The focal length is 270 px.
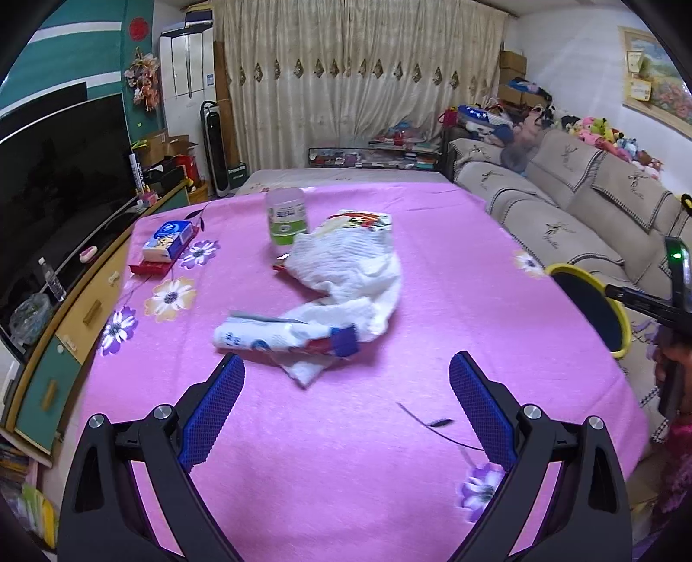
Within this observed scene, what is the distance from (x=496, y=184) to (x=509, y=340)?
1.585m

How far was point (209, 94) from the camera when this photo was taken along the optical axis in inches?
66.80

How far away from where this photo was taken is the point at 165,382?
18.3cm

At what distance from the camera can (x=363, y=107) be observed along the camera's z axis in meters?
2.286

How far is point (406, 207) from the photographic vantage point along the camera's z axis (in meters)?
0.410

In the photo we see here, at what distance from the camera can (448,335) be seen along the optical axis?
23.0 centimetres

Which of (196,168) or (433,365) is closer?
(433,365)

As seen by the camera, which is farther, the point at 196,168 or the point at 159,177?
the point at 196,168

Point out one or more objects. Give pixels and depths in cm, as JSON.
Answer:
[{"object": "tissue pack", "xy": [167, 240], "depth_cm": 30.0}, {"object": "crumpled white paper towel", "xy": [350, 277], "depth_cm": 23.2}, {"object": "pink flowered worktop", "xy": [454, 281], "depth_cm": 28.7}, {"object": "flat printed box", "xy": [363, 221], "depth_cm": 28.5}]

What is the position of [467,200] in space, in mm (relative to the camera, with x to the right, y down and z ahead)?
(227, -154, 435)

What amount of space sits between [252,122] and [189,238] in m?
2.575

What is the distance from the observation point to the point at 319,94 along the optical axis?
217.8 centimetres

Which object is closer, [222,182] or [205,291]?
[205,291]

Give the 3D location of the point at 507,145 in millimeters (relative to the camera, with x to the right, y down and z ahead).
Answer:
(1367, -1160, 1681)

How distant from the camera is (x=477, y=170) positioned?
1603mm

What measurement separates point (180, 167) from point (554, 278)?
230.5 cm

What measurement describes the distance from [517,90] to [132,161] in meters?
3.176

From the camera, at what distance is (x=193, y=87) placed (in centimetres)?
155.8
